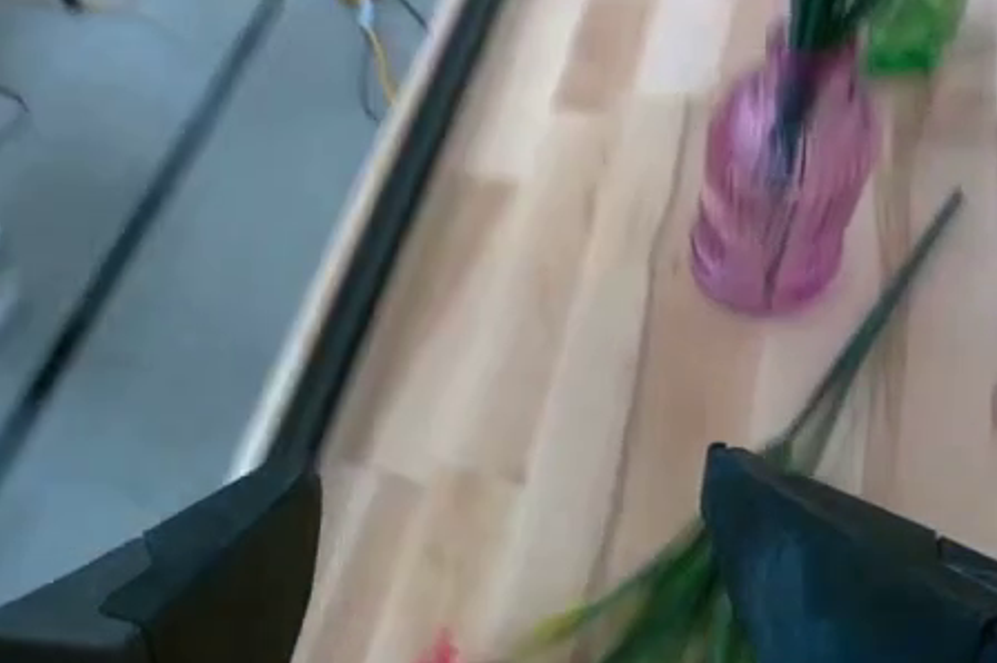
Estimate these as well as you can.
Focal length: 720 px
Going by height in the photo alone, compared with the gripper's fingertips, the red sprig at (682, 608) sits lower.
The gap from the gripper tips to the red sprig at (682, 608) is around 7.3 in.
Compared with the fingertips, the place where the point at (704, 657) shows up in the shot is lower.
